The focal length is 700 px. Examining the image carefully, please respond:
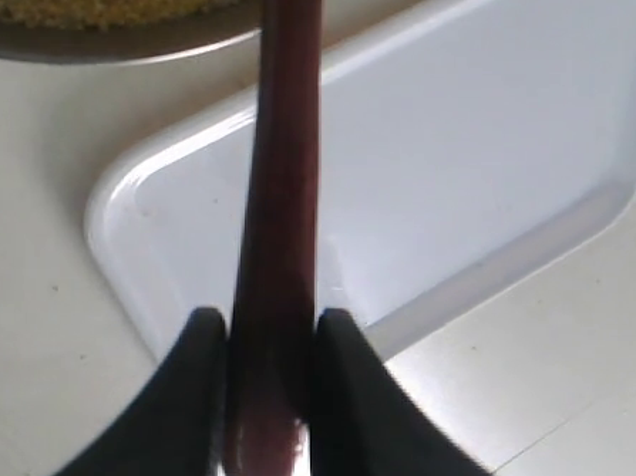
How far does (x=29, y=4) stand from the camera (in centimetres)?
12.0

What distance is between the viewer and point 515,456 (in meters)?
0.594

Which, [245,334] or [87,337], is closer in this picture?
[245,334]

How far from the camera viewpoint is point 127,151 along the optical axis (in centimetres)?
21.7

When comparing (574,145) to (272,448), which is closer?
(272,448)

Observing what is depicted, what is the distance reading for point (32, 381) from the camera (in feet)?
0.864

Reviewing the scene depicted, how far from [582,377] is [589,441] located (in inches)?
5.53

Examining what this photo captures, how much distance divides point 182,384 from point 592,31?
0.882 ft

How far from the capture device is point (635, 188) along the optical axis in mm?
391

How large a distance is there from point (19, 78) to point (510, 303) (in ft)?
1.038

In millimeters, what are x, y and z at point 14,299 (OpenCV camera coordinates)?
(-102, 21, 235)

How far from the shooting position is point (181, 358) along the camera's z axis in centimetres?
9.8

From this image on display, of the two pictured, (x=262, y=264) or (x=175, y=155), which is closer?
(x=262, y=264)

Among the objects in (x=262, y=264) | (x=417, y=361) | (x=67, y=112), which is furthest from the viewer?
(x=417, y=361)

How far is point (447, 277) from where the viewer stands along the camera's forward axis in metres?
0.369

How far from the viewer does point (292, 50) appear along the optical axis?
0.350 feet

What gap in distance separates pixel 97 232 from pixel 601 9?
0.221 metres

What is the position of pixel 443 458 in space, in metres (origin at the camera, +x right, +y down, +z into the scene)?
(0.014, 0.024, 0.081)

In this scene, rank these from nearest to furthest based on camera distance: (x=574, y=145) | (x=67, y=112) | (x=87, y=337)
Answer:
(x=67, y=112)
(x=87, y=337)
(x=574, y=145)

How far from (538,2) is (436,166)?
7.7 cm

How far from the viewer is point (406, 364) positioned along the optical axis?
405mm

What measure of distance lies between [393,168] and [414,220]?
4.0cm

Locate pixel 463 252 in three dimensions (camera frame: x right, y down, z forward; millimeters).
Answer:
(73, 7, 360)
